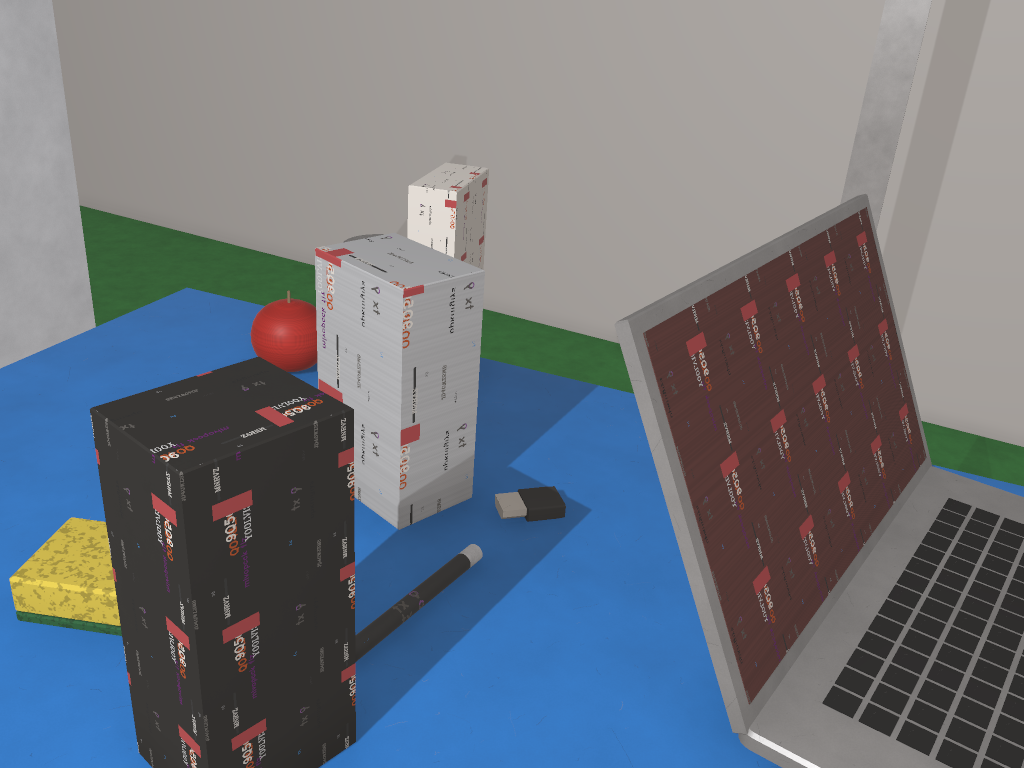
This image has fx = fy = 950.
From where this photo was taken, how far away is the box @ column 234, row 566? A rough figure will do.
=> The camera is separated from the box @ column 234, row 566 by 14 inches.
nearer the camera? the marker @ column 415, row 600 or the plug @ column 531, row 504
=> Of the marker @ column 415, row 600 and the plug @ column 531, row 504, the one in front from the camera's view is the marker.
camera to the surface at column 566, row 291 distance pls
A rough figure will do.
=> The surface at column 566, row 291 has a depth from the camera of 129 inches.
